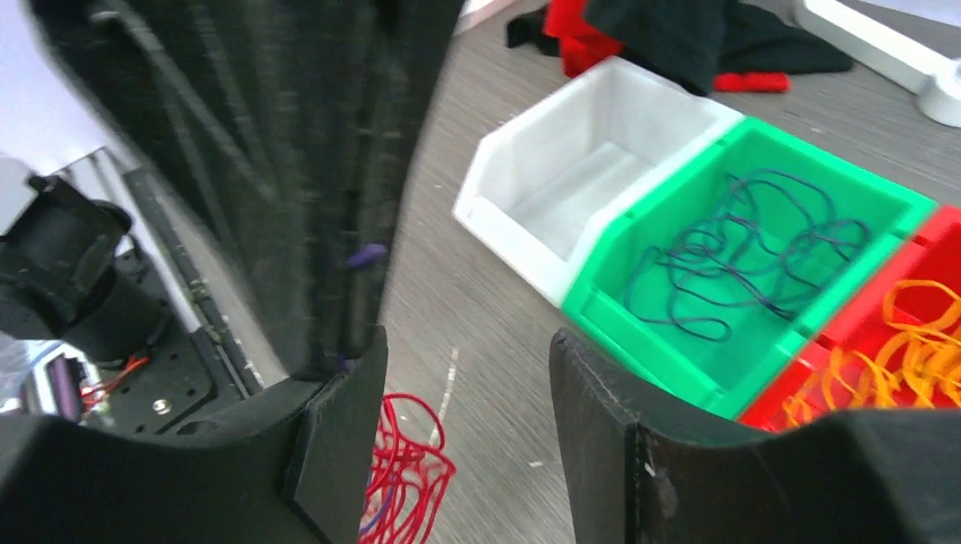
**Should the end effector go left or right so it's aligned with the white bin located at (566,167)?**
Right

**What is the remaining forward travel for the fingers to reach the white bin? No need to be exact.**
273 mm

